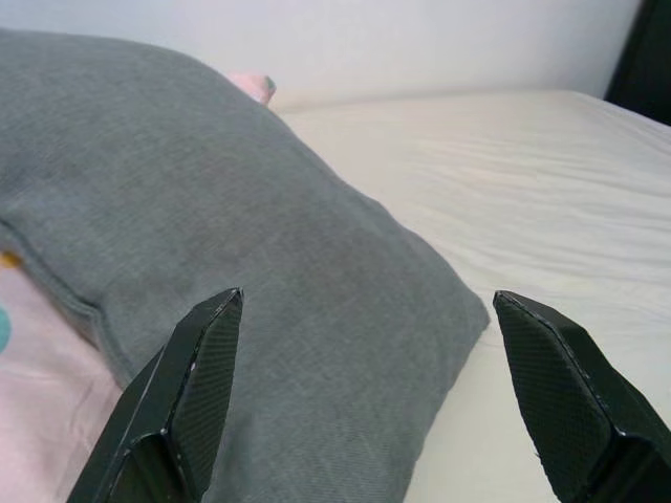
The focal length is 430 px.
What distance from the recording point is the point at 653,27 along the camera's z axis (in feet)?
2.963

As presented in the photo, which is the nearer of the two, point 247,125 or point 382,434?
point 382,434

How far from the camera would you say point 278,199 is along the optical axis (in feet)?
0.811

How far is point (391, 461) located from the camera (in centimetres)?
20.4

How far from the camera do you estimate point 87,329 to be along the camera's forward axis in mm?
207

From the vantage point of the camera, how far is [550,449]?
84 millimetres

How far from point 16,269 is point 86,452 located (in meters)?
0.117

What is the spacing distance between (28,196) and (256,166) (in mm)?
116

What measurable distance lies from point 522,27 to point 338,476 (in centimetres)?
100.1

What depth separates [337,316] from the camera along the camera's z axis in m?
0.221

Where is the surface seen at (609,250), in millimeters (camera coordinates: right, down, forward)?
(333, 4, 518)

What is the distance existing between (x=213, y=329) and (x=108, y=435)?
0.089 feet

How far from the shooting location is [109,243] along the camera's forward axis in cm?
20.0

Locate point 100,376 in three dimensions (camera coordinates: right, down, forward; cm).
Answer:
(-12.1, 6.6, 21.8)

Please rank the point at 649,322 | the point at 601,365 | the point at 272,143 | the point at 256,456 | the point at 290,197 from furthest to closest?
the point at 649,322
the point at 272,143
the point at 290,197
the point at 256,456
the point at 601,365

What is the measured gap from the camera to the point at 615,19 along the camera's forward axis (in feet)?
3.129

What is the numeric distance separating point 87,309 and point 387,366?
0.493 ft

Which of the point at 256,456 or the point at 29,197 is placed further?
the point at 29,197

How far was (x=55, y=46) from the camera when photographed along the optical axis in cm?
26.8

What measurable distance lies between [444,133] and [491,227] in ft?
1.012

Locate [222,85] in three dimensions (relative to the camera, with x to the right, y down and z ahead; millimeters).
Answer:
(-89, -128, 334)

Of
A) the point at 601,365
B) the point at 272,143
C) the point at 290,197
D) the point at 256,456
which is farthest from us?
the point at 272,143

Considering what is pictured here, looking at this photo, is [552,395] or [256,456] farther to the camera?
[256,456]
